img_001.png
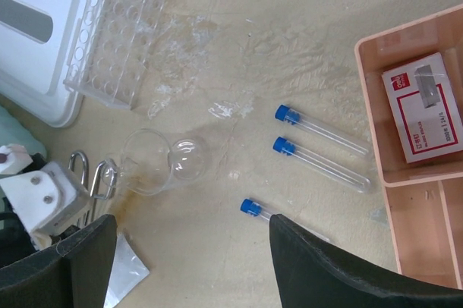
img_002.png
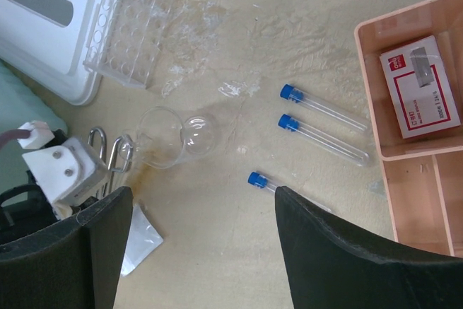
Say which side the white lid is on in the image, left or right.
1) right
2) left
2
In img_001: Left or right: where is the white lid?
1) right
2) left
2
